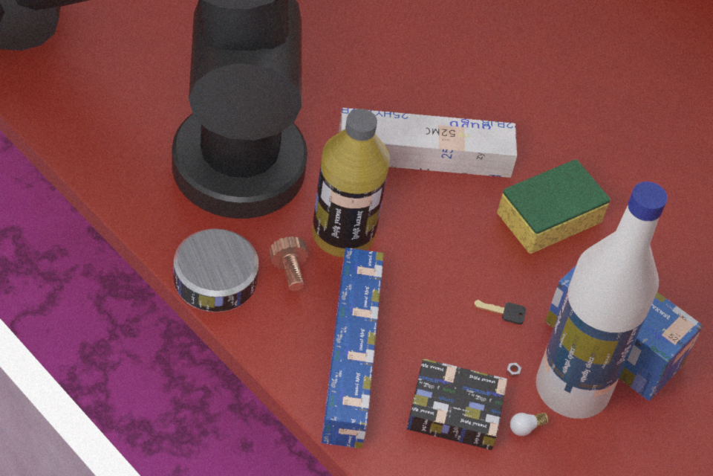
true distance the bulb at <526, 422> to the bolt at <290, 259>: 0.29 m
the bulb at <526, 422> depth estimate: 1.50 m
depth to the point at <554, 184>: 1.67 m
